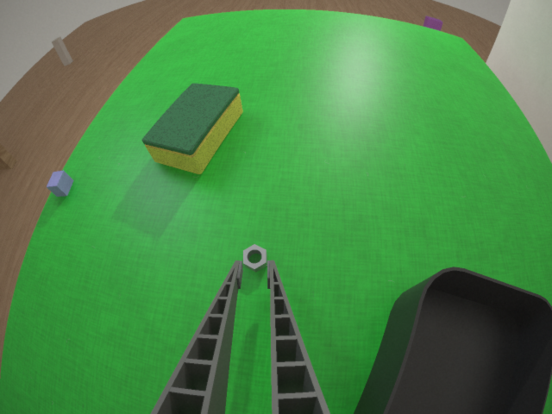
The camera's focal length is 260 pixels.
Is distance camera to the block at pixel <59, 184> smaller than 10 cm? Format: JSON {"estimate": false}
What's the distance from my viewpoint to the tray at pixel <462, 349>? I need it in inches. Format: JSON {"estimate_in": 5.3}
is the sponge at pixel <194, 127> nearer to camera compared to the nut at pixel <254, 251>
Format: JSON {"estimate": false}
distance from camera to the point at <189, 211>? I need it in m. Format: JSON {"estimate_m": 0.208}
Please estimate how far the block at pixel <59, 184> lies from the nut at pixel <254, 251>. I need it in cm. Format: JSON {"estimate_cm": 22.9}
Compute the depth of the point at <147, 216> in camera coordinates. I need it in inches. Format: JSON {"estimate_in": 8.2}
